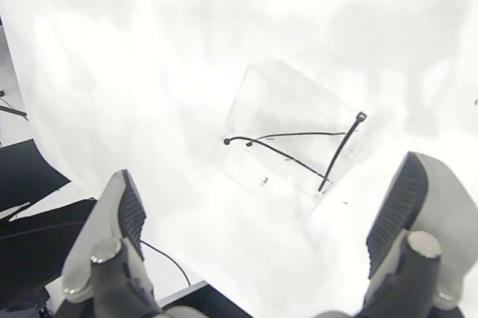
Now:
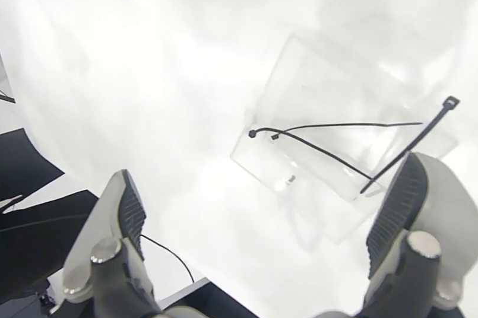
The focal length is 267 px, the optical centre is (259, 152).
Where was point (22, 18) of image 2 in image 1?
[37, 43]
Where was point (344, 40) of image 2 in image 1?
[298, 66]
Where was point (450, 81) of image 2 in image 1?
[377, 99]
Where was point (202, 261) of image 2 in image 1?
[192, 259]
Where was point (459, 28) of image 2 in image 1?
[379, 59]
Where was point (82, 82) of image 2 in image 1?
[88, 99]
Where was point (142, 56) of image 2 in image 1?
[140, 77]
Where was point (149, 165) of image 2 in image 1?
[145, 171]
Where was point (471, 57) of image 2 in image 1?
[389, 82]
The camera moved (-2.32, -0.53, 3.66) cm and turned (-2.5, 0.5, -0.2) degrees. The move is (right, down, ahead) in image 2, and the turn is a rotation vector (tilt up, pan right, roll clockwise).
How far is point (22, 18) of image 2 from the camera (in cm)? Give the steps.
Same point in image 1: (37, 43)
Lens distortion: small
Without the rotation = (37, 43) rotated by (2.5, -0.5, 0.2) degrees = (29, 27)
Shift in y = 27 - 18 = 9 px, too small to triangulate
Depth ≈ 31.9 cm
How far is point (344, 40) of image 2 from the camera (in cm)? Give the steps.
Same point in image 1: (298, 66)
Lens distortion: small
Without the rotation = (298, 66) rotated by (2.5, -0.5, 0.2) degrees = (297, 53)
Shift in x = 297 - 344 = -47 px
Pixels from centre = 297 - 259 = 38 px
Depth = (focal length · move right - pixels from centre · move ahead) / shift = (267 · (-2.32) - 38 · 3.66) / (-47) = (-619.44 - 139.08) / (-47) = -758.52 / (-47) = 16.1 cm
